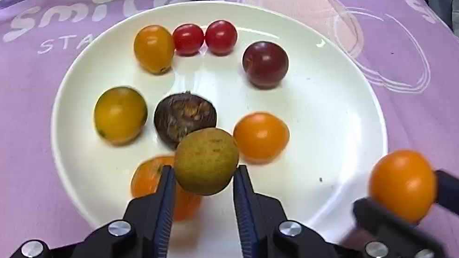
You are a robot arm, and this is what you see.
If the greenish-yellow fruit at (206, 161) and the dark plum were towed in a line straight toward the camera, would the greenish-yellow fruit at (206, 161) be in front?
Answer: Yes
Which of the dark plum or the greenish-yellow fruit at (206, 161) could the wrist camera touch with a longer straight move?
Answer: The dark plum
